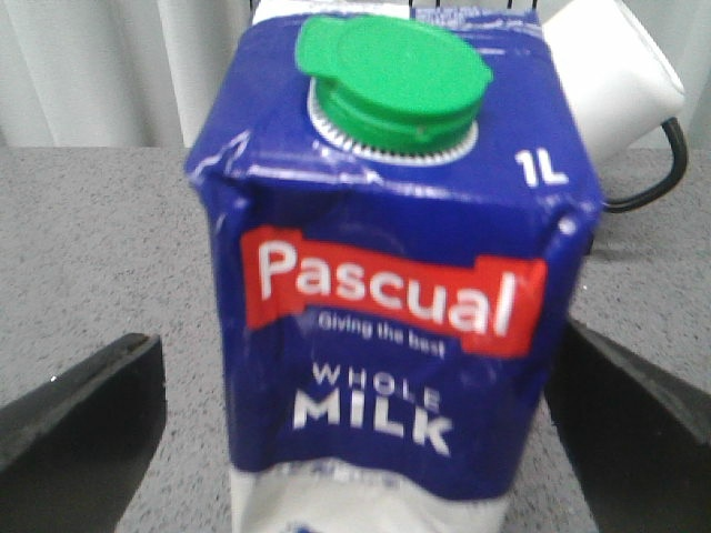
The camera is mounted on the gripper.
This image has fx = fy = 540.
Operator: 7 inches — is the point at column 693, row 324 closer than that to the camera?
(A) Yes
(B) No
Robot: (B)
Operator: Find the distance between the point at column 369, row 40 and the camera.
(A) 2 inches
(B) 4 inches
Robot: (B)
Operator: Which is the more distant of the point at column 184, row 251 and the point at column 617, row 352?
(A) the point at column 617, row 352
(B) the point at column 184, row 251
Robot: (B)
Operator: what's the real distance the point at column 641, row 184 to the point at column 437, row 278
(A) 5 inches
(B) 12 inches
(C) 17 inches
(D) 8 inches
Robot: (C)
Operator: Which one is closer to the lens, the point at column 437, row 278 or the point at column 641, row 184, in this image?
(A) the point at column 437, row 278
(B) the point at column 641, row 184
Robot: (A)
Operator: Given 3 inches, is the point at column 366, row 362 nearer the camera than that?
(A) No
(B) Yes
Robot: (A)
